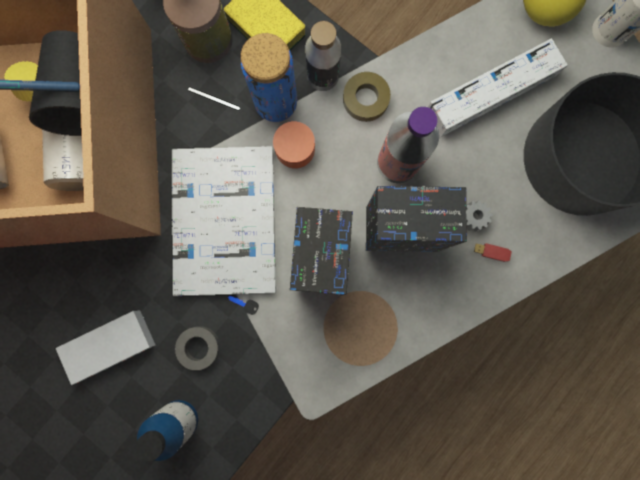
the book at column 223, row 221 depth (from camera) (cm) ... 72.8
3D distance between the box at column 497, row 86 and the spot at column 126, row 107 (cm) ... 48.3
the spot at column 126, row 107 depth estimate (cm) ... 64.0
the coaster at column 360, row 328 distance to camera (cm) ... 72.4
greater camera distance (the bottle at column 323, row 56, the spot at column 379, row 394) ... spot at column 379, row 394
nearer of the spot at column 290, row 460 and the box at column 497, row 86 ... box at column 497, row 86
